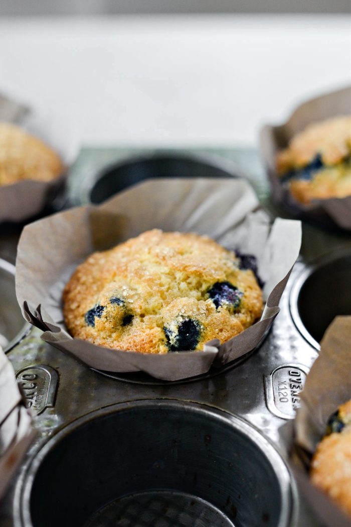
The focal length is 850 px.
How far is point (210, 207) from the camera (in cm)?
32.4
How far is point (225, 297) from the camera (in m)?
0.28
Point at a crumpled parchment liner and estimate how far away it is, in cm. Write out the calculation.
Location: (131, 220)
Endpoints: (16, 283), (300, 237)
Apparent span = √((300 − 16)² + (283 − 237)²) = 288 px
Real span ≈ 10.3 cm
Depth = focal length × real span / apparent span = 850 × 10.3 / 288 = 30.4 cm
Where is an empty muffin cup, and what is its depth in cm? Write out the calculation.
Location: (152, 171)
Endpoints: (94, 183), (226, 163)
Apparent span = √((226 − 94)² + (183 − 163)²) = 134 px
Real span ≈ 6.0 cm
Depth = focal length × real span / apparent span = 850 × 6.0 / 134 = 38.1 cm
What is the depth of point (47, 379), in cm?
26.5
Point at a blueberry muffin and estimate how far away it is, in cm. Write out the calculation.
Location: (161, 294)
Endpoints: (63, 300), (260, 289)
Apparent span = √((260 − 63)² + (300 − 289)²) = 197 px
Real span ≈ 6.6 cm
Depth = focal length × real span / apparent span = 850 × 6.6 / 197 = 28.5 cm
